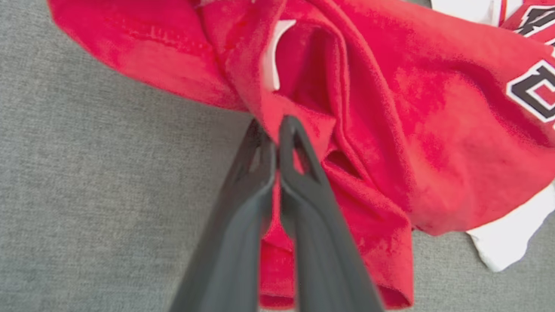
What depth does the camera see the point at (68, 104) at?
5.9 in

What's the z-distance of the point at (60, 268) from the camera?
5.8 in

Depth order question: does the point at (542, 209) come after the point at (73, 175) going away from the camera? Reply YES or NO.
YES

